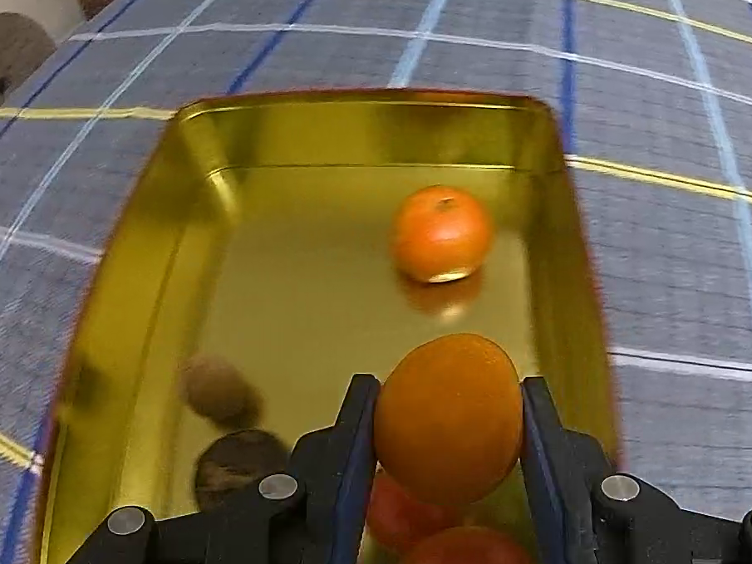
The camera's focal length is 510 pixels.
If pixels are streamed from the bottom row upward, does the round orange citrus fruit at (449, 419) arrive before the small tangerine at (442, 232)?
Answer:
yes
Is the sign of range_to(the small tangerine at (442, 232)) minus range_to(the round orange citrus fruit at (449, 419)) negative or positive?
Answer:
positive
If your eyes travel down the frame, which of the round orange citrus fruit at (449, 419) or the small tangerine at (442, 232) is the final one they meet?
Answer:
the round orange citrus fruit
